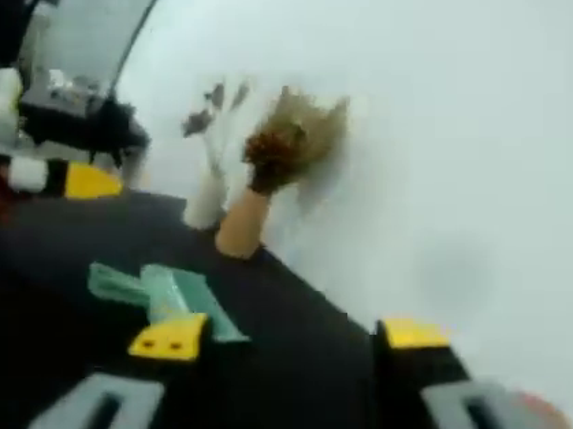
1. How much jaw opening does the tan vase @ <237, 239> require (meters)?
0.075 meters
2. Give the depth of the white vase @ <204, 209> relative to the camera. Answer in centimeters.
60.0 centimeters
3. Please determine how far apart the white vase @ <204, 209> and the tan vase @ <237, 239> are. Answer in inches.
4.4 inches
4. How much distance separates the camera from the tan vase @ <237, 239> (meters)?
0.544 meters
